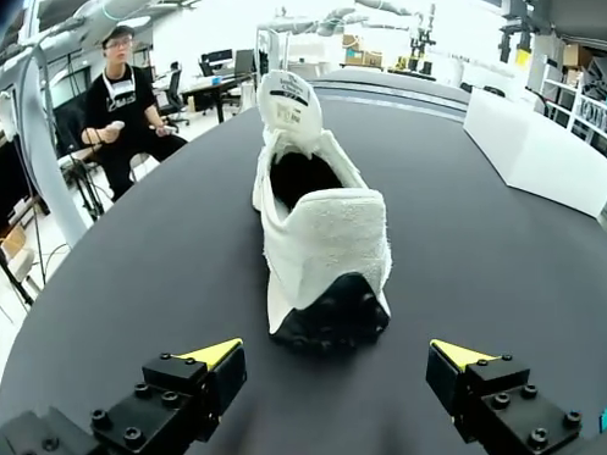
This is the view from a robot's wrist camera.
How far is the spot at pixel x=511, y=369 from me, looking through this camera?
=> 0.05 m
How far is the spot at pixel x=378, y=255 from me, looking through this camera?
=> 0.12 m
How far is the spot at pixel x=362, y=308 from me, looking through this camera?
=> 0.14 m
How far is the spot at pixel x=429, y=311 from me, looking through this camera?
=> 0.19 m
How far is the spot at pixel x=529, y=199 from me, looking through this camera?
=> 0.33 m
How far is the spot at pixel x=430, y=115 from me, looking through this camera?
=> 0.73 m
